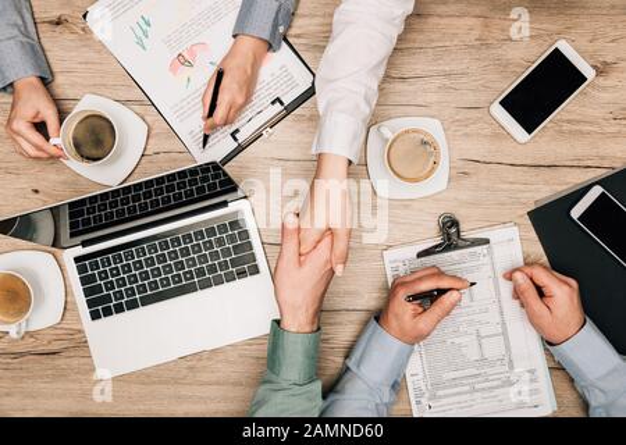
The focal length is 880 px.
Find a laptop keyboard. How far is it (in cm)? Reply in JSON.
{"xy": [166, 266], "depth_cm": 129.9}
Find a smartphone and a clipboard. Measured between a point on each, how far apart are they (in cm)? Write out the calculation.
Smartphone: pixel (541, 91), depth: about 127.7 cm
Clipboard: pixel (260, 118), depth: about 130.9 cm
Offset in the image plane: about 41.3 cm
Depth offset = 130.9 - 127.7 = 3.2 cm
Straight-line distance = sqrt(offset in the image plane^2 + depth offset^2) = sqrt(41.3^2 + 3.2^2) = 41.4 cm
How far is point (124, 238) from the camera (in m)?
1.305
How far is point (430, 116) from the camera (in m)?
1.296
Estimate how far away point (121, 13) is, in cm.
132.5
